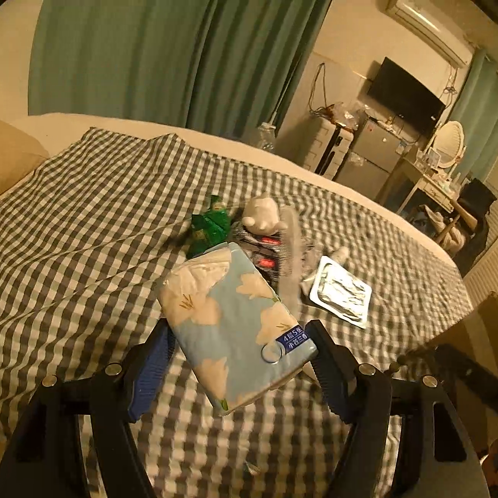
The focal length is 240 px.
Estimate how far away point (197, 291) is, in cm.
11.2
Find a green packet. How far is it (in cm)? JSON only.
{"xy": [210, 227], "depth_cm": 25.6}
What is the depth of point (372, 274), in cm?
34.8
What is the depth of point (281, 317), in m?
0.101
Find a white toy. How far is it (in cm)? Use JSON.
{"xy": [262, 220], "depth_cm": 28.3}
